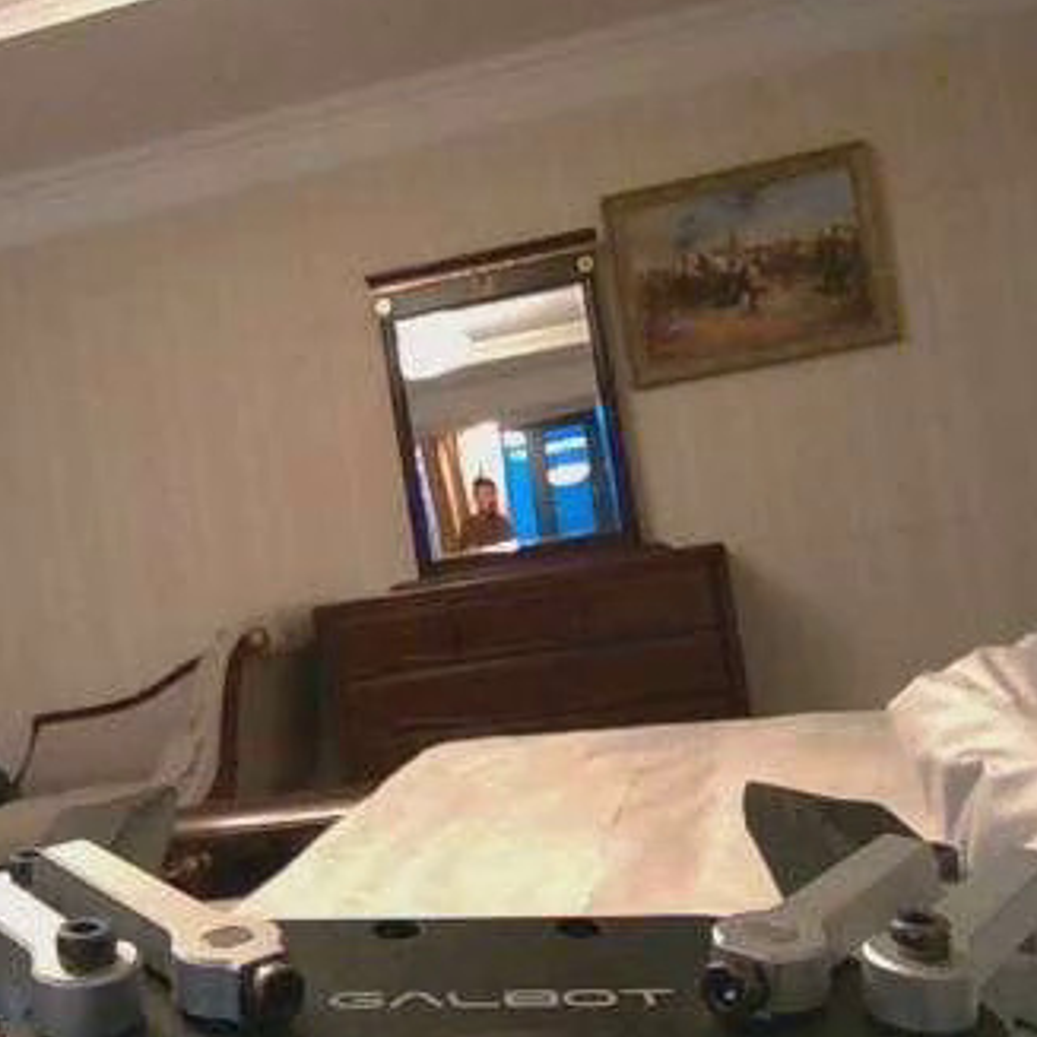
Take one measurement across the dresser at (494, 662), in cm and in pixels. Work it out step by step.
Actual span ≈ 108.3 cm
Endpoints: (326, 693), (735, 620)
Span in the image = sqrt((735 - 326)^2 + (693 - 620)^2) = 415 px
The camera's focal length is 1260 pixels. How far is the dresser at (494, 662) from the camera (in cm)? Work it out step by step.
Distance from the camera = focal length * actual span / span in the image = 1260 * 108.3 / 415 = 328.8 cm
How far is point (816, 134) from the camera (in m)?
3.533
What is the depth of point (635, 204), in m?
3.641
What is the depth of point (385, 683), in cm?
334.0
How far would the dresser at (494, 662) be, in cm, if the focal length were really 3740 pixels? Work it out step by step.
Distance from the camera = focal length * actual span / span in the image = 3740 * 108.3 / 415 = 976.0 cm
